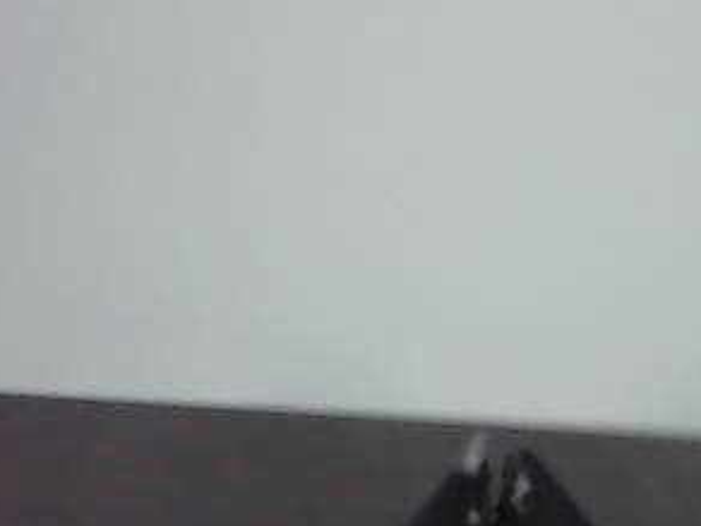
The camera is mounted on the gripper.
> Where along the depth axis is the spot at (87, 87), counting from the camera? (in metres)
0.713 m
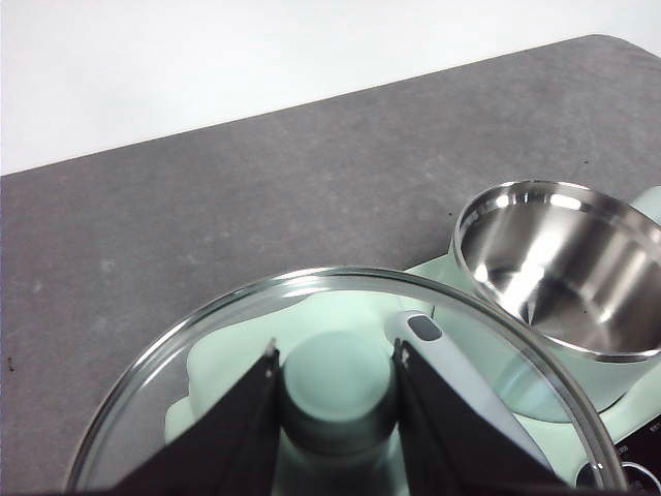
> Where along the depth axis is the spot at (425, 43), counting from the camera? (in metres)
0.726 m
